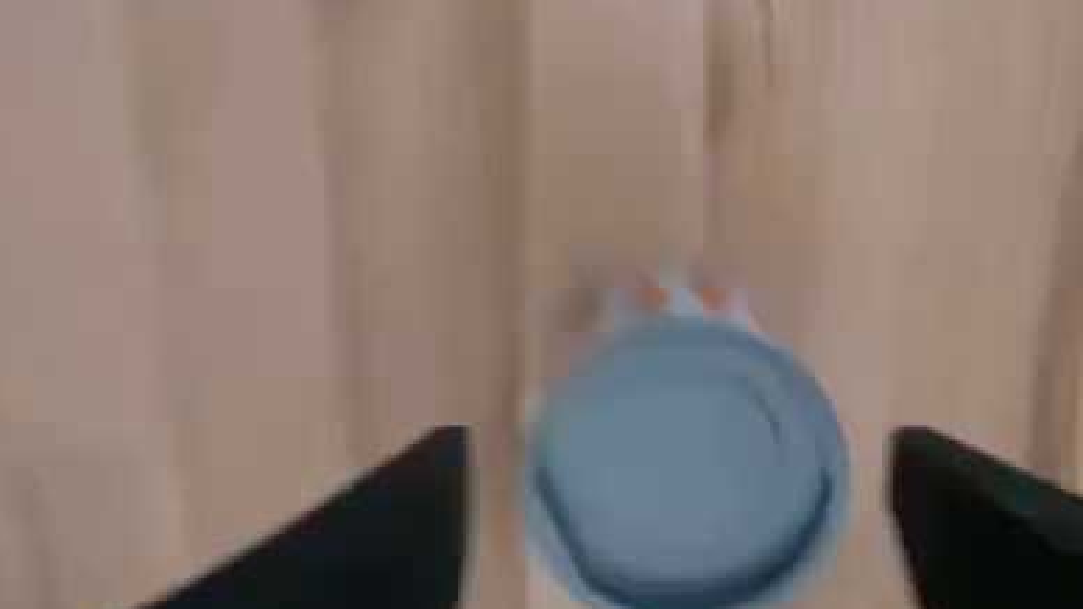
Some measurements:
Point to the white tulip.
no white tulip in this image
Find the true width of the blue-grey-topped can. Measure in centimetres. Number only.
6.3
